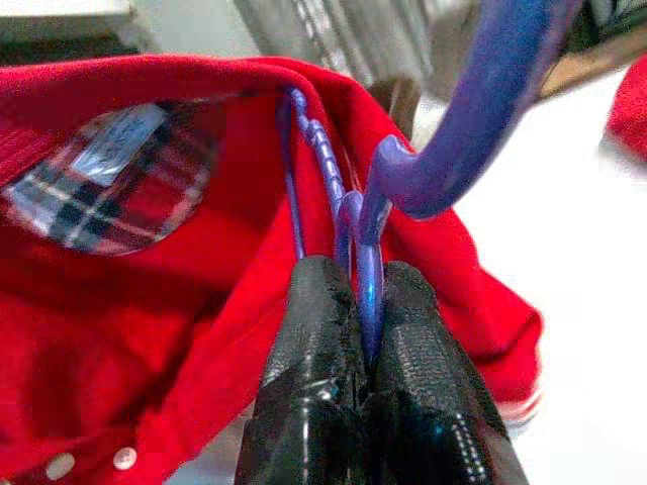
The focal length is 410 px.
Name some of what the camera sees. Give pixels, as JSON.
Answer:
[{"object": "purple hanger", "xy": [446, 152]}]

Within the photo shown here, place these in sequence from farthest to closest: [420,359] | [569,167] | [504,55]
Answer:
[569,167] > [420,359] > [504,55]

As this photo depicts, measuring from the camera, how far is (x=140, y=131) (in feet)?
0.656

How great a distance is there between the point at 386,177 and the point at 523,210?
38.9 cm

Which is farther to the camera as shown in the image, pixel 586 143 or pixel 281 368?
pixel 586 143

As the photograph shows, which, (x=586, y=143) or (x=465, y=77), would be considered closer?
(x=465, y=77)

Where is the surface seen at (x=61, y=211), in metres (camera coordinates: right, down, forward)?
(-0.133, -0.015, 0.204)

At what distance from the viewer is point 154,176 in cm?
21.7

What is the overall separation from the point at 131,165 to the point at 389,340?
7.41 inches

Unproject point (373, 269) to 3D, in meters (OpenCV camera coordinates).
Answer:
(0.009, 0.005, 0.076)

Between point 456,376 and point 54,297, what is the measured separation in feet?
0.752

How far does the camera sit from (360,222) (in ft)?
0.246

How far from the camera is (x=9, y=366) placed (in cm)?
19.2

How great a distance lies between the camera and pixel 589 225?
33.1 cm

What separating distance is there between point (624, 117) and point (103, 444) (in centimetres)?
49.1

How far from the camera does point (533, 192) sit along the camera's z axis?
421mm

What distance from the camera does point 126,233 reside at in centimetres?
22.3

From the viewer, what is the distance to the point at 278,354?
0.204ft
